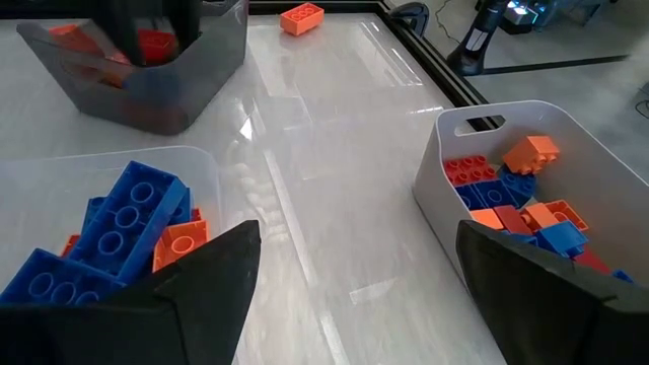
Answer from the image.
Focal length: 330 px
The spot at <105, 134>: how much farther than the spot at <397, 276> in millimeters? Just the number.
59
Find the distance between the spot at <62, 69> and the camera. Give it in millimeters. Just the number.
294
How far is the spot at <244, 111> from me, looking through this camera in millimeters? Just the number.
371
